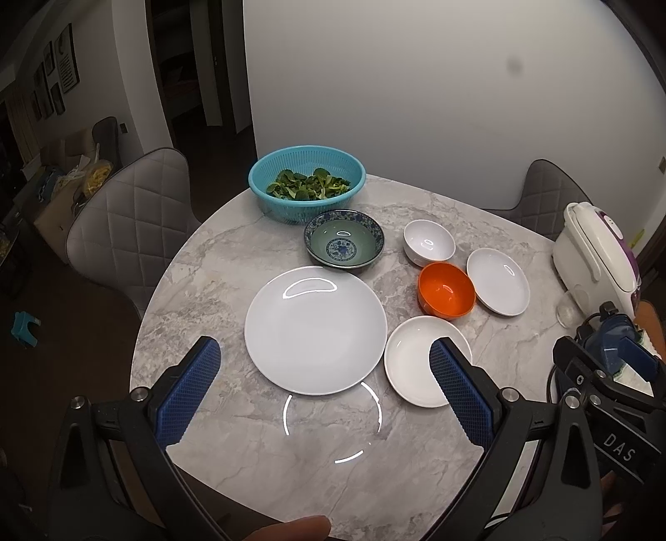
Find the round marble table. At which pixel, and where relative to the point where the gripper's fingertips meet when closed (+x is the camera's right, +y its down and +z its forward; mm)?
[233, 258], offset (-181, -50, 359)

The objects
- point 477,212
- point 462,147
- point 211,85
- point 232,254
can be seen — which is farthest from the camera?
point 211,85

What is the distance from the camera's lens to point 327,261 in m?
0.44

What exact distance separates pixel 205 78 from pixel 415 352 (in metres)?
3.19

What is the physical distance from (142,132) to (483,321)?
7.160ft

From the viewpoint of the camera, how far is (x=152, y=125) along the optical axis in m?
1.41

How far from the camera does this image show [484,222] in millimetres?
584

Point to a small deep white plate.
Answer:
(415, 360)

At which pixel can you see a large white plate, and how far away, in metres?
(316, 328), 0.405 metres

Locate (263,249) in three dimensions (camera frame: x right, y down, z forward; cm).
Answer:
(-12.3, -3.4, 50.5)

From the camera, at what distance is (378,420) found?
1.031 ft

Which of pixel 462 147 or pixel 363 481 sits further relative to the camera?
pixel 462 147

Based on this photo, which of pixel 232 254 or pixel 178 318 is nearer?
pixel 178 318

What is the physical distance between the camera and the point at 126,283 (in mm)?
552

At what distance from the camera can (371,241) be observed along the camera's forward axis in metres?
0.49

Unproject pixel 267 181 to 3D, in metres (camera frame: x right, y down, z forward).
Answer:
(-0.138, -0.204, 0.587)

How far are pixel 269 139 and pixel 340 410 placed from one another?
3.946ft

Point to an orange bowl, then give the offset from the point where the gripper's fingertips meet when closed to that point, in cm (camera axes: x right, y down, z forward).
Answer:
(447, 290), offset (22.9, 1.0, 30.8)

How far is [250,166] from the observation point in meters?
2.02

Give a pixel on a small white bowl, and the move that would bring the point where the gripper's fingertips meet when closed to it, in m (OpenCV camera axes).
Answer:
(428, 243), offset (0.216, -0.082, 0.375)

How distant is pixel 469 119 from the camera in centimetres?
74.8

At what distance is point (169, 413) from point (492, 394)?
0.347 ft

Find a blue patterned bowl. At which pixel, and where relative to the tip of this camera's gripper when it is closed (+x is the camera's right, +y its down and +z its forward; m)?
[343, 243], offset (0.038, -0.079, 0.376)
